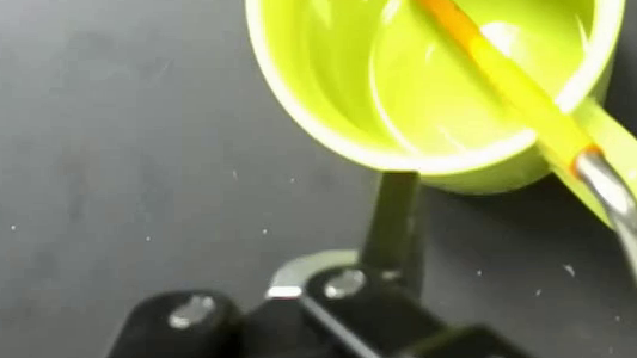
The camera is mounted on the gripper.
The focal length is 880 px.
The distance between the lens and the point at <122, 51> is 0.319 m.
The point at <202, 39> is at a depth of 0.311 m.
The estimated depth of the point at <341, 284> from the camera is 0.119 m.
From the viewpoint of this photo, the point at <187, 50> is 0.312 m away.
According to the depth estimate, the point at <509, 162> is 0.197 m from the camera.
